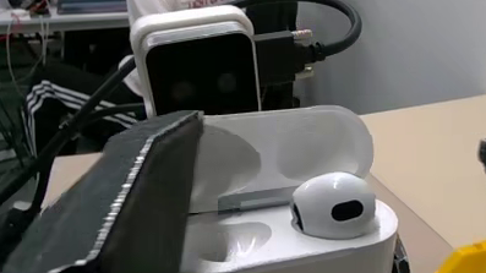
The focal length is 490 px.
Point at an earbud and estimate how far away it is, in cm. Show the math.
Position in the image: (333, 207)
Opposite edges: (291, 205), (375, 205)
Size in pixels = 375 − 291 = 84 px
Real size ≈ 2.0 cm
Depth = focal length × real size / size in pixels = 490 × 2.0 / 84 = 11.7 cm
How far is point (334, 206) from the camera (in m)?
0.111
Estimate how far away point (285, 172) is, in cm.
14.9
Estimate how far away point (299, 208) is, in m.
0.114
